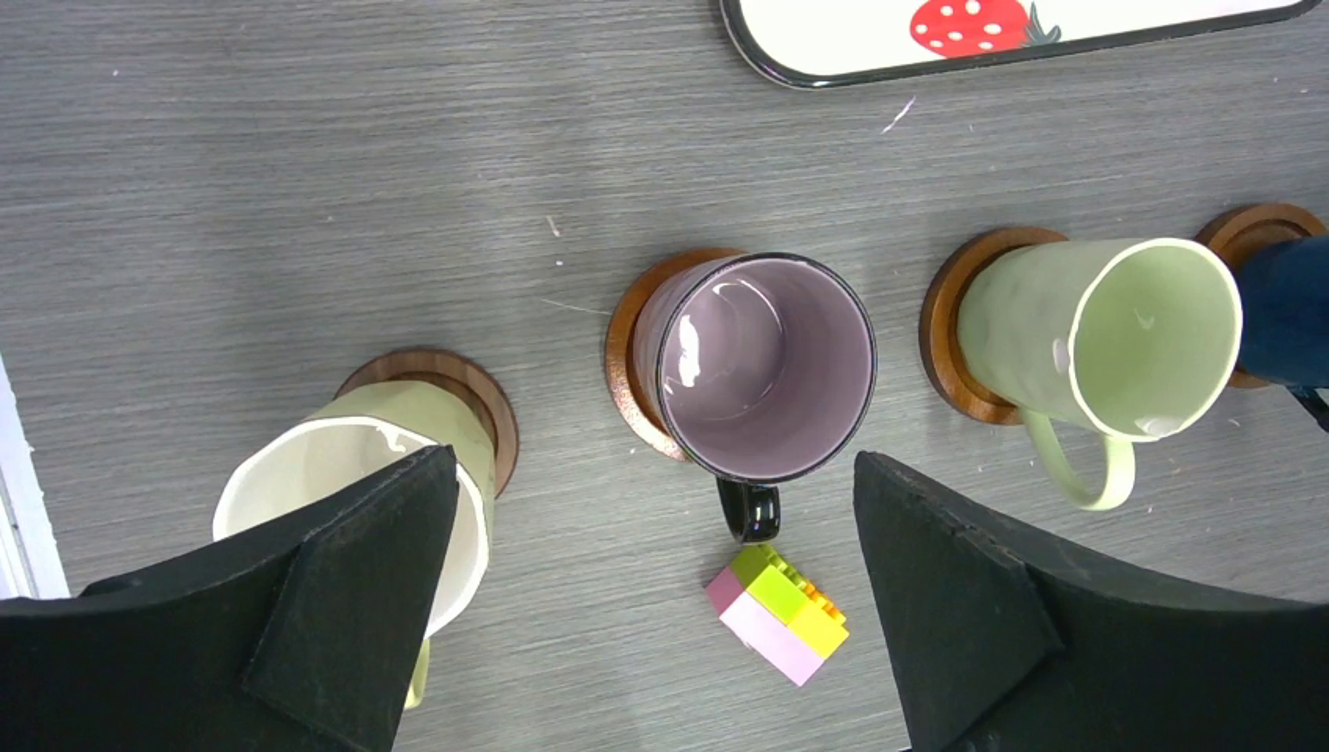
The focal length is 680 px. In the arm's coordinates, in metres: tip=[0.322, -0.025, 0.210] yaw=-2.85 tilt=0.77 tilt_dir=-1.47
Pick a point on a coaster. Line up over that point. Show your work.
Coaster: at (970, 398)
Where the gripper would land: (586, 370)
Offset right in the picture ≈ 0.210 m
Offset up in the picture ≈ -0.018 m
Picture right, in the arm's axes = (cos(yaw), sin(yaw)) = (cos(-2.85), sin(-2.85)) = (-0.958, -0.287)
Picture up, in the arm's axes = (-sin(yaw), cos(yaw)) = (0.287, -0.958)
Move = offset right × picture right + offset up × picture up = 0.210 × (-0.958, -0.287) + (-0.018) × (0.287, -0.958) = (-0.206, -0.043) m
Target = tip + move = (0.322, -0.025) + (-0.206, -0.043) = (0.116, -0.068) m
Distance to move = √((-0.206)² + (-0.043)²) = 0.210 m
Already lined up (within 0.02 m)? 0.210 ≥ 0.02, so no
